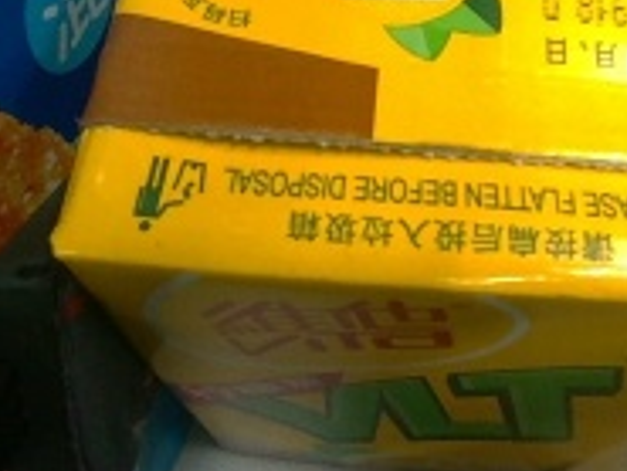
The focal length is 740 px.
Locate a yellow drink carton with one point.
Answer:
(449, 225)

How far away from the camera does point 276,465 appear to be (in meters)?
0.152

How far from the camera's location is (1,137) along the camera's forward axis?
7.1 centimetres

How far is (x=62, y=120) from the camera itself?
3.06 inches

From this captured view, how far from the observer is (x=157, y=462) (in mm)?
144

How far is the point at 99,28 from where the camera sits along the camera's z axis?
79 millimetres

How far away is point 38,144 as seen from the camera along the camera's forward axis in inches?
2.92
